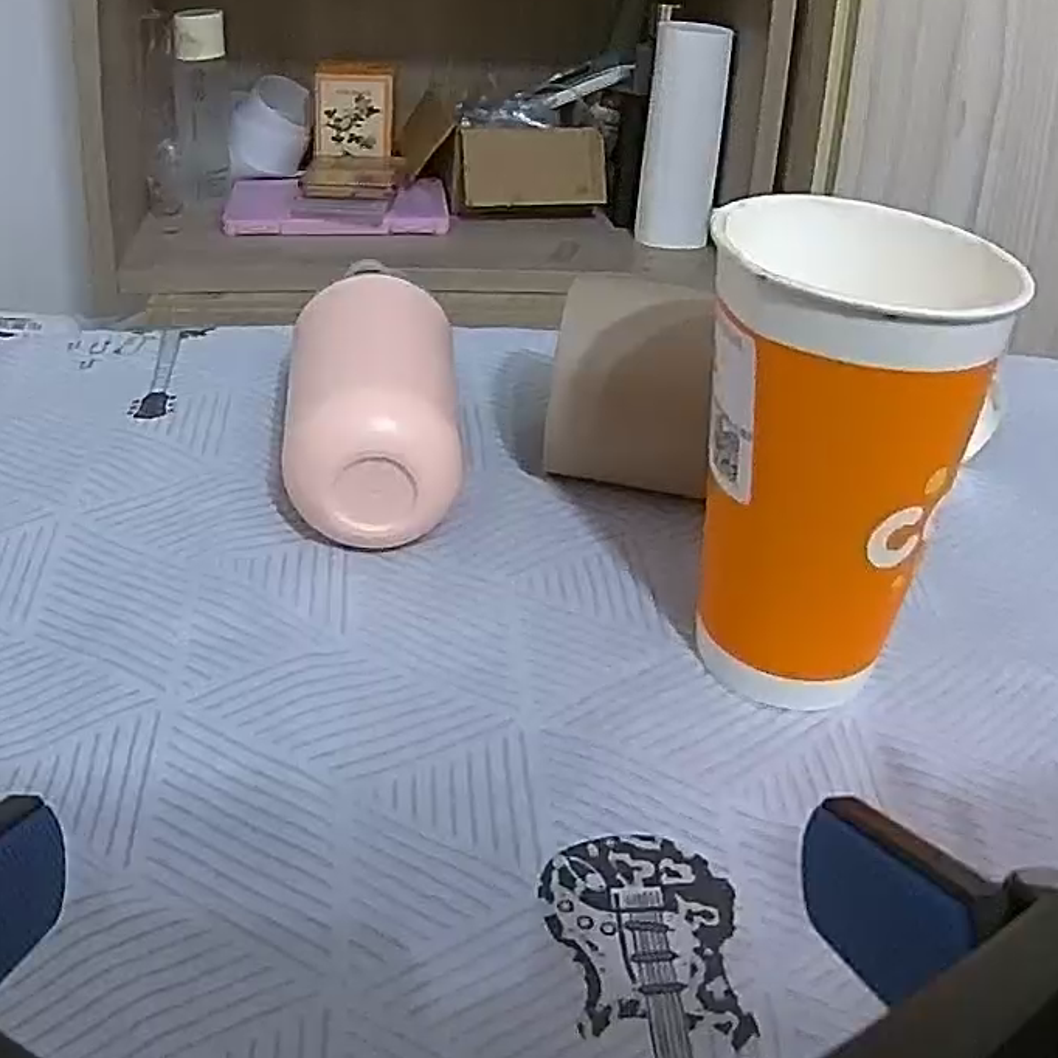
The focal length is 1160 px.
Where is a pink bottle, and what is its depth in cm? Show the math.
Pixel: (368, 418)
Endpoints: (281, 417), (459, 402)
Apparent size = sqrt((459 - 281)^2 + (417 - 402)^2) = 179 px
Physical size: about 5.8 cm
Depth = focal length * physical size / apparent size = 1160 * 5.8 / 179 = 37.6 cm
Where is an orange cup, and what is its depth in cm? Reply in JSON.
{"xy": [847, 464], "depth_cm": 27.7}
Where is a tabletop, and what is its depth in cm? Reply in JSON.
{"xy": [250, 698], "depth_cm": 32.3}
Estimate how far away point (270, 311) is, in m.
0.797
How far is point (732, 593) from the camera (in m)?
0.322
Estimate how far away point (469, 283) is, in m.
0.809
